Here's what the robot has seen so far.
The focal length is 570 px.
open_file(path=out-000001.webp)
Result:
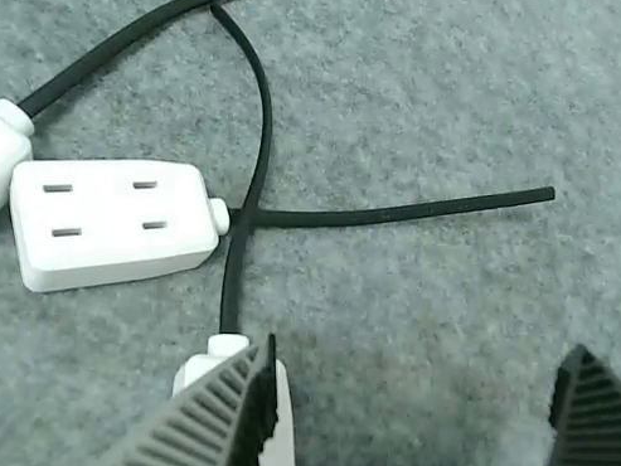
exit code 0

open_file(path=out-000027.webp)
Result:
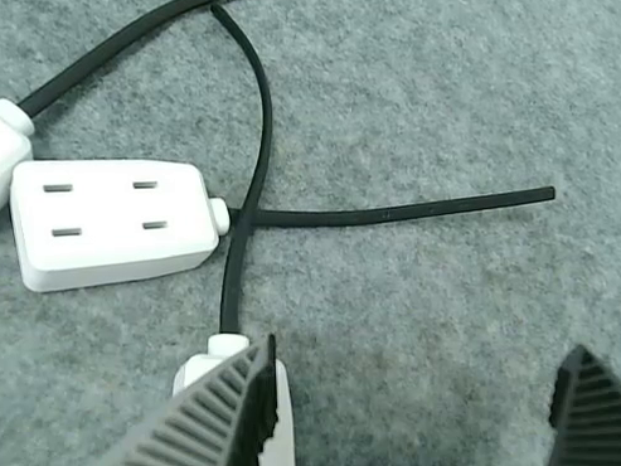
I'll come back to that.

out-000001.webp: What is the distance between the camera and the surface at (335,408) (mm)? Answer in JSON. {"result_mm": 175}
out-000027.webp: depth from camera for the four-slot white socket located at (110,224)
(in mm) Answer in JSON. {"result_mm": 148}
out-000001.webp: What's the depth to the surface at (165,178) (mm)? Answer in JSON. {"result_mm": 161}
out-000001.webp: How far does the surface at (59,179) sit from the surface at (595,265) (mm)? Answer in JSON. {"result_mm": 217}
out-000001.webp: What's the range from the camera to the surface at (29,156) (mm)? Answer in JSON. {"result_mm": 152}
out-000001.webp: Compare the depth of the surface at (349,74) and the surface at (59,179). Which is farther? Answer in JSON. {"result": "surface at (349,74)"}
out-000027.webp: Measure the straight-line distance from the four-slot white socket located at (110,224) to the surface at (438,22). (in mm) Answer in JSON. {"result_mm": 189}
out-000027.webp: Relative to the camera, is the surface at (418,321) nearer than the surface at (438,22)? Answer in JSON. {"result": true}
